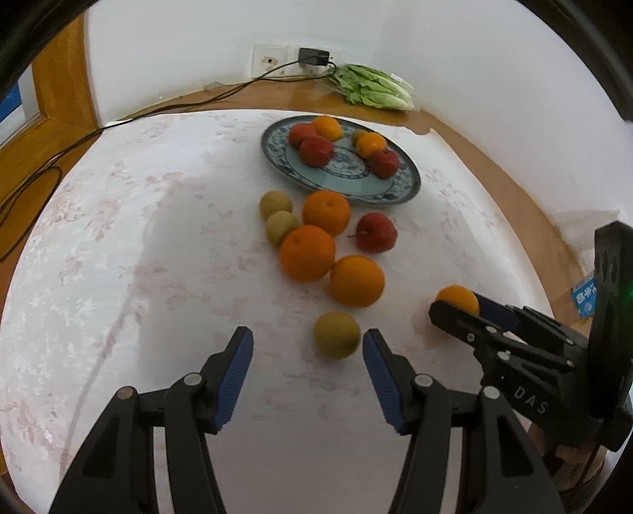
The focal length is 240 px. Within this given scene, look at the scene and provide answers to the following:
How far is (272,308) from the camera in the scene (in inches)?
5.80

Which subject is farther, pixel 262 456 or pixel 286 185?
pixel 286 185

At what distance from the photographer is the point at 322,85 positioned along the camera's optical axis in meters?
0.441

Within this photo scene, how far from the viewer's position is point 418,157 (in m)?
0.301

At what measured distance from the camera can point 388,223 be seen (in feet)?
0.557

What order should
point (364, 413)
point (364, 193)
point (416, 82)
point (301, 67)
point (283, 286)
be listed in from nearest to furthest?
point (364, 413)
point (283, 286)
point (364, 193)
point (301, 67)
point (416, 82)

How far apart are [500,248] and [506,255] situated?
0.012 m

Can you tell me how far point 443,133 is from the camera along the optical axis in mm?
448

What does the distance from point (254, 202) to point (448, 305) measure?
165 millimetres

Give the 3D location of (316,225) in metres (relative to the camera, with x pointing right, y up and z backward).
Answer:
(0.007, 0.030, -0.165)

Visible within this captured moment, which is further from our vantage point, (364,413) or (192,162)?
(192,162)

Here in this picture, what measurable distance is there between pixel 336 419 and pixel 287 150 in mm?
243

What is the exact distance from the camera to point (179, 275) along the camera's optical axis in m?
0.146

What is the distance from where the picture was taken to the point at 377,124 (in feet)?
1.147

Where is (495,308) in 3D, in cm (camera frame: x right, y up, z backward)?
(14.4, -2.9, -14.1)

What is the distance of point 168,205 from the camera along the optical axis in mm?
177

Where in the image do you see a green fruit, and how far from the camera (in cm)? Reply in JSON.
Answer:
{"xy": [337, 335], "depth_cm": 12.4}

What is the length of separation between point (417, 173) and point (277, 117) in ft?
0.698
